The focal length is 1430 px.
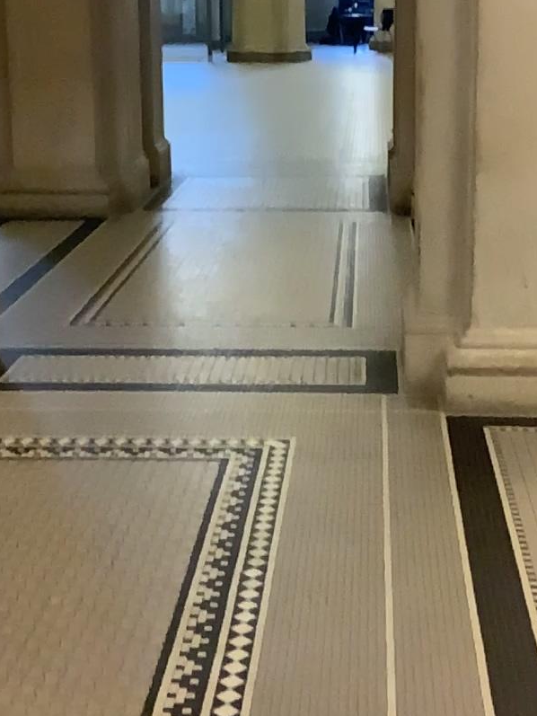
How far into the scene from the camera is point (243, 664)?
3188mm

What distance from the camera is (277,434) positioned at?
4.65 m

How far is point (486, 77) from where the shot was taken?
4.70 m

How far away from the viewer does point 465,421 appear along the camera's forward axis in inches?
190

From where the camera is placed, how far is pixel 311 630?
11.0ft

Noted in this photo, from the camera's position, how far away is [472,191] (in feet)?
15.7

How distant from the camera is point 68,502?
412 centimetres
